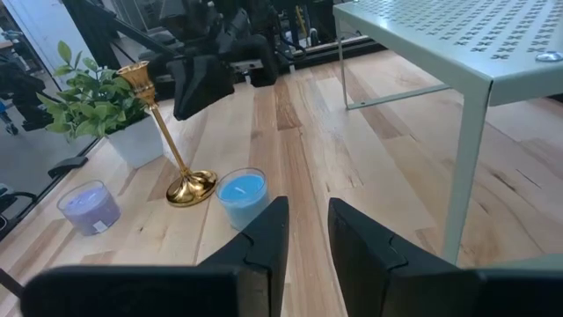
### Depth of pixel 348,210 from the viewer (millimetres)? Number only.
91

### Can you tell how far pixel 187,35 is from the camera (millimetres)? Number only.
342

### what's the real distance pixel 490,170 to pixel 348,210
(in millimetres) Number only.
277

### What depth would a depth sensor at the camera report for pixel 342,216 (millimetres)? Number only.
86

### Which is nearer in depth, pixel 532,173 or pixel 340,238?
pixel 340,238

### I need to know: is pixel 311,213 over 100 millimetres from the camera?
Yes.

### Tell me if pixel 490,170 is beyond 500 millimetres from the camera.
No.

